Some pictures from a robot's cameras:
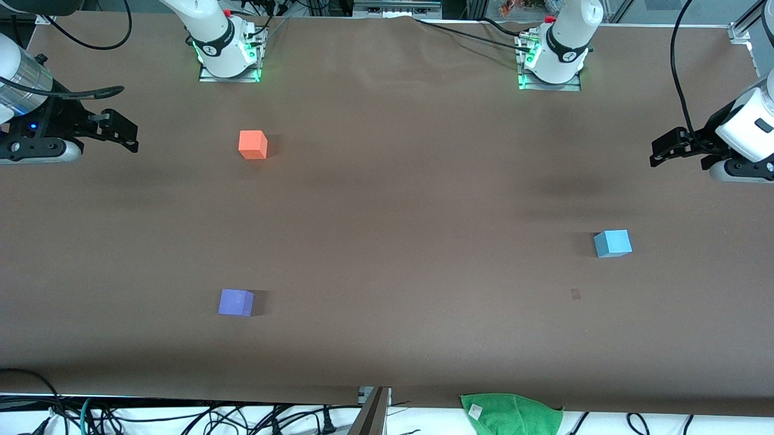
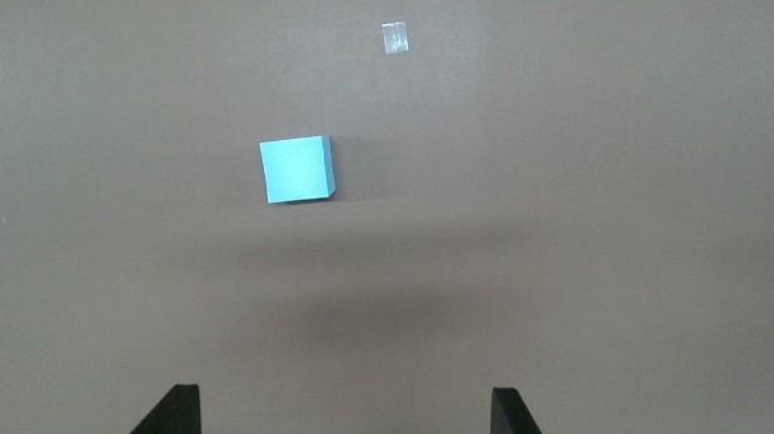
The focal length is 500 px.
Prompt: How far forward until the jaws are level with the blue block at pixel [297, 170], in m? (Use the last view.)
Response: 0.329 m more.

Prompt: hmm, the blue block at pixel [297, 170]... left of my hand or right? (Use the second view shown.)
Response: Pretty sure it's left.

